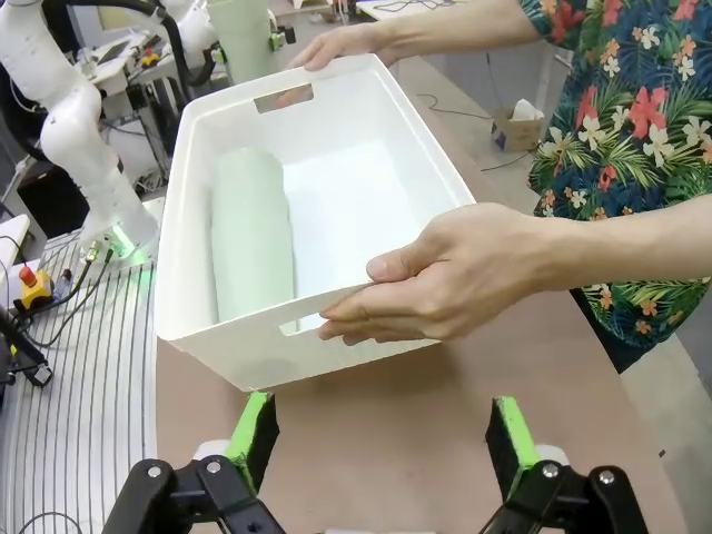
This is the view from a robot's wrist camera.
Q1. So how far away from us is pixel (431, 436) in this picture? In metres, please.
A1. approximately 0.428 m

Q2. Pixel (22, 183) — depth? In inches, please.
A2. approximately 66.9 in

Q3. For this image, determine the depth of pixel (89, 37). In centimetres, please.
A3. approximately 356.0 cm

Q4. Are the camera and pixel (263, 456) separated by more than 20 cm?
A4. no

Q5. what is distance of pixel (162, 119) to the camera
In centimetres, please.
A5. approximately 226.9 cm

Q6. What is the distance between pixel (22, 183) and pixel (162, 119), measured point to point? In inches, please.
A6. approximately 39.8 in

